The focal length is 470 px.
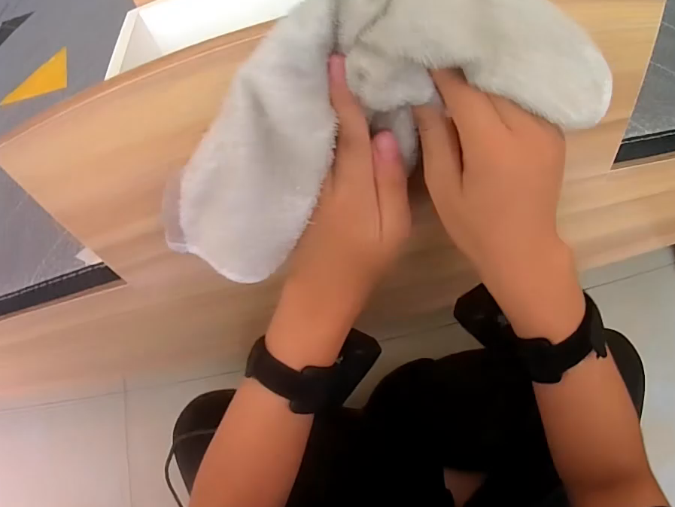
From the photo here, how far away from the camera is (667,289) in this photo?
0.630 metres

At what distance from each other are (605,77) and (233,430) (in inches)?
12.64

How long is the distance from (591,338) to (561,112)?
0.426 ft

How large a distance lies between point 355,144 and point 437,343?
45.4 centimetres

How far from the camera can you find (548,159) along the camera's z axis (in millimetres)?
200

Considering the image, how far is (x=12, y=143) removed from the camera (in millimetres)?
204

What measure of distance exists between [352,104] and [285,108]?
0.032m

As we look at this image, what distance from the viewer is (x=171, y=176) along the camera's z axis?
0.822 ft

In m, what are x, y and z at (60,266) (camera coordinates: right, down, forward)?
(-0.242, 0.007, 0.354)

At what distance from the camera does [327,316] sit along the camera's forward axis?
29.0 centimetres

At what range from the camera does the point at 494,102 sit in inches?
7.46

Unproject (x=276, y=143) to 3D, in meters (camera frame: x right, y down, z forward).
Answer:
(-0.029, -0.053, 0.218)

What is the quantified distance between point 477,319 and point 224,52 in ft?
0.748

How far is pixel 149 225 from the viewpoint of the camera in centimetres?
28.6

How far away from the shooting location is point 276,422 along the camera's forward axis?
29.8 cm

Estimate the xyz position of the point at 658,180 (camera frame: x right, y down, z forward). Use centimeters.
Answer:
(31.3, -7.6, 36.9)

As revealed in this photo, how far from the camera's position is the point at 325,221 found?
0.827 ft
